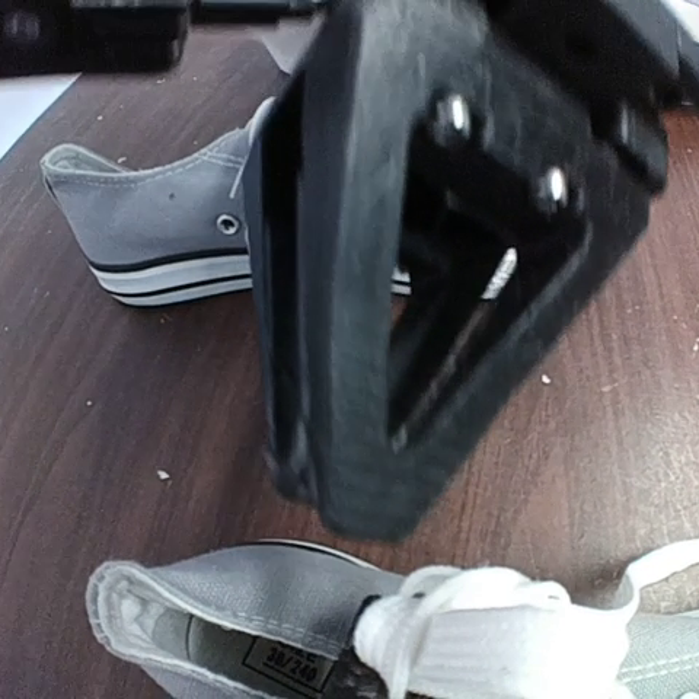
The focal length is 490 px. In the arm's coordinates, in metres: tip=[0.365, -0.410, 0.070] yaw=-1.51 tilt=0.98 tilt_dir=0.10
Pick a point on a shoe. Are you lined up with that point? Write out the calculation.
Shoe: at (254, 619)
Spot straight below the gripper: (405, 624)
Offset right in the image ≈ -0.030 m
Offset up in the image ≈ -0.001 m
Image right, in the arm's axes = (cos(yaw), sin(yaw)) = (cos(-1.51), sin(-1.51)) = (0.061, -0.998)
Image up, in the arm's axes = (-sin(yaw), cos(yaw)) = (0.998, 0.061)
Move = offset right · image right + offset up · image up = -0.030 · (0.061, -0.998) + (-0.001) · (0.998, 0.061) = (-0.003, 0.030) m
Target = tip + move = (0.365, -0.410) + (-0.003, 0.030) = (0.362, -0.380) m
Distance to move = √((-0.003)² + 0.030²) = 0.030 m
Lined up (within 0.02 m)? 0.030 ≥ 0.02, so no
